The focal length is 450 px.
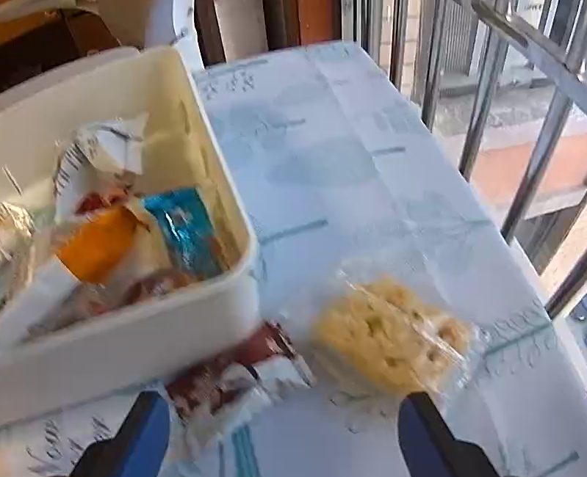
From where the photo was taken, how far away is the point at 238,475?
22.3 centimetres

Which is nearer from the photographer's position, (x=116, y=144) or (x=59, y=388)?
(x=59, y=388)

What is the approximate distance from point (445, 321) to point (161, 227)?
7.25 inches

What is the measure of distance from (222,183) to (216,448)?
0.496 ft

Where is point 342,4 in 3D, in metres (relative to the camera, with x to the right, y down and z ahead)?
(0.102, -0.487, 0.835)

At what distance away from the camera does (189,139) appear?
1.281 feet

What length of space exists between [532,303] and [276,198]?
20.3cm

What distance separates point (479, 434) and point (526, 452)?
1.29 inches

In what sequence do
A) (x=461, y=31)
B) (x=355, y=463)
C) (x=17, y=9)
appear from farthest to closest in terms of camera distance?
(x=461, y=31)
(x=17, y=9)
(x=355, y=463)

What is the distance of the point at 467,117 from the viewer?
4.412 ft

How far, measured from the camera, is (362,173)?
1.161 ft

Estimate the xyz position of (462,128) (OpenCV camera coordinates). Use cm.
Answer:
(53.3, -35.8, 132.9)

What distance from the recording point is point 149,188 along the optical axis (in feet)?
1.185

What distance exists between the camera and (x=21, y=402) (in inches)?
8.64

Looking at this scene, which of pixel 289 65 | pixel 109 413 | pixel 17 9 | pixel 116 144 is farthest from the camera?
pixel 17 9

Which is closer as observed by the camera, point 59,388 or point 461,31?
point 59,388

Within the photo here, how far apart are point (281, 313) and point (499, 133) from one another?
131.1 centimetres

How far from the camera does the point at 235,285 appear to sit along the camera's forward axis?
201mm

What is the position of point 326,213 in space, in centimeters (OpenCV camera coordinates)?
(2.4, -1.8, 33.1)

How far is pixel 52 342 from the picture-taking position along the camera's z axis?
7.28 inches

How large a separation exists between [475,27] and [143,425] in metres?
1.334

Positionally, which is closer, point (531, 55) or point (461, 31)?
point (531, 55)

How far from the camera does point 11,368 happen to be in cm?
18.6
